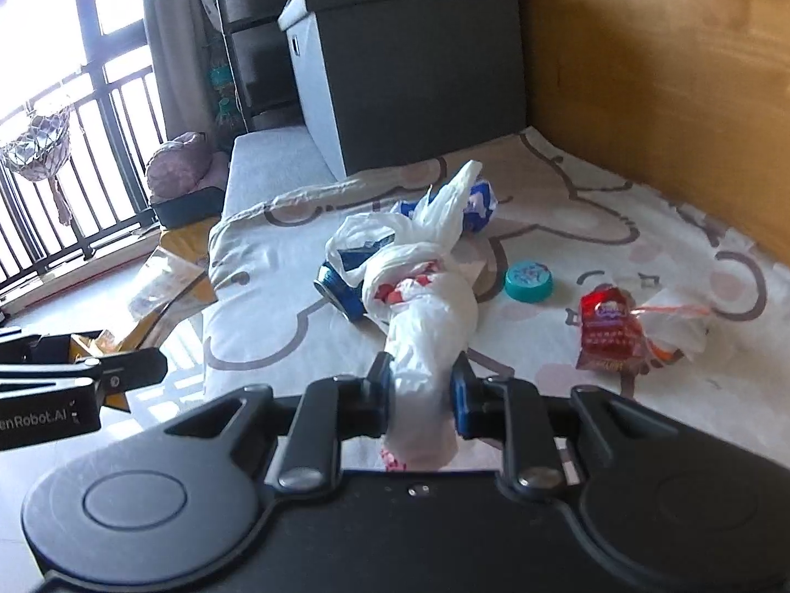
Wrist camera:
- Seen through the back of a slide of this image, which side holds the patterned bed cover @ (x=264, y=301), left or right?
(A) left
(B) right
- (B) right
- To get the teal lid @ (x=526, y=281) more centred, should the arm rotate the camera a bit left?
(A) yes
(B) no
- (B) no
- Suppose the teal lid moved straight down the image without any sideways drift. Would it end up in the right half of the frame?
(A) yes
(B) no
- (A) yes
